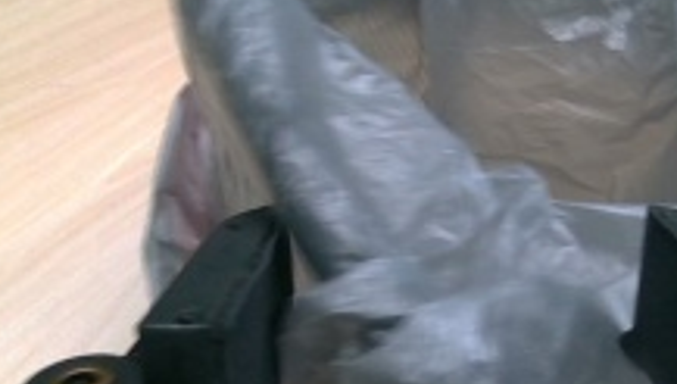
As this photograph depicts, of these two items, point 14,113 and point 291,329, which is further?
point 14,113

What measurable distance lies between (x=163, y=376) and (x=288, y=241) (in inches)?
1.24

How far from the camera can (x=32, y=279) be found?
1.184 ft

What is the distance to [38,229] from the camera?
37.8 cm

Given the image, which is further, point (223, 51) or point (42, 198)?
point (42, 198)

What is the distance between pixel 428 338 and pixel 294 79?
0.168 ft

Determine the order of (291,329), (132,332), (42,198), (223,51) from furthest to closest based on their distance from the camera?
(42,198), (132,332), (223,51), (291,329)

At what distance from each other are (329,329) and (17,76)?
1.329 ft

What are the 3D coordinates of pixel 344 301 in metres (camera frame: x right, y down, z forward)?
(0.001, 0.014, 0.088)

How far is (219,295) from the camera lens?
7.8 cm

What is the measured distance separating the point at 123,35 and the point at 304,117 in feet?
1.292

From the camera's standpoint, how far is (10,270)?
1.189ft

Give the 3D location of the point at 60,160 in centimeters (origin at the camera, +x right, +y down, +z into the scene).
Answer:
(-15.6, -1.7, 40.5)

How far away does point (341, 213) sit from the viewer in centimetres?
9.8

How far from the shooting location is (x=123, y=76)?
0.447 m

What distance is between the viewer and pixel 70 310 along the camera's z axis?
353 mm

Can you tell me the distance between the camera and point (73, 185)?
39.6 cm

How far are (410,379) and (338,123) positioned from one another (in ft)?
0.164

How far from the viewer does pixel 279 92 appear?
0.111 m

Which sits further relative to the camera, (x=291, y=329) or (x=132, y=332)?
(x=132, y=332)

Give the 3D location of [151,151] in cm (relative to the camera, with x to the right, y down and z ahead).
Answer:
(-10.9, -2.3, 41.8)

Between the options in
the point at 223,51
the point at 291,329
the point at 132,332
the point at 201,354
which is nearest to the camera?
the point at 201,354
